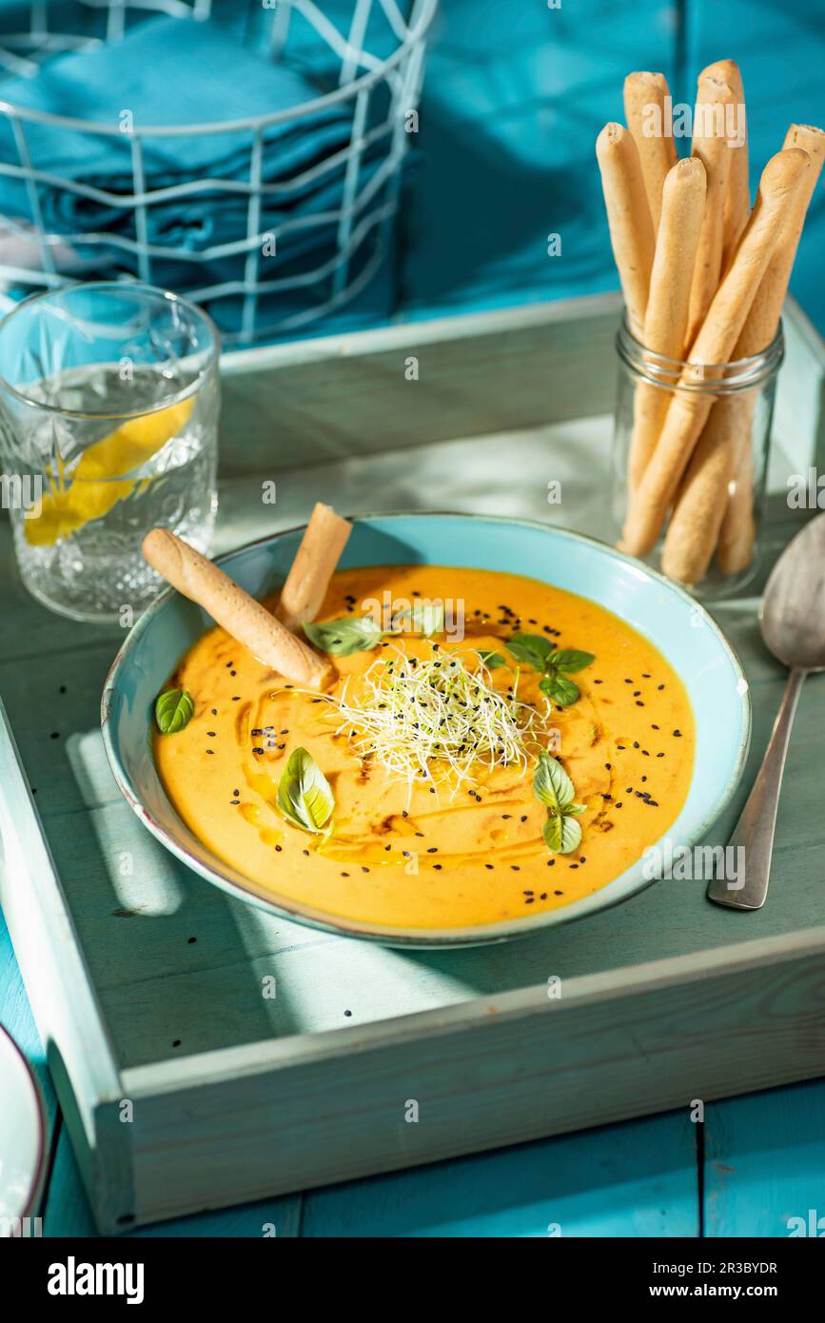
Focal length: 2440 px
The breadstick at (713, 351) is approximately 0.013 metres in width.
The glass jar at (710, 470) is approximately 0.058 metres in width.
Looking at the glass jar at (710, 470) and the bowl rim at (413, 933), what sits nearer the lens is the bowl rim.
Measured end to end, the breadstick at (713, 351) is approximately 0.161 metres.
When the creamy orange soup at (433, 817) is compared to the blue ceramic bowl at (467, 550), the one with the greater longest dimension is the blue ceramic bowl.
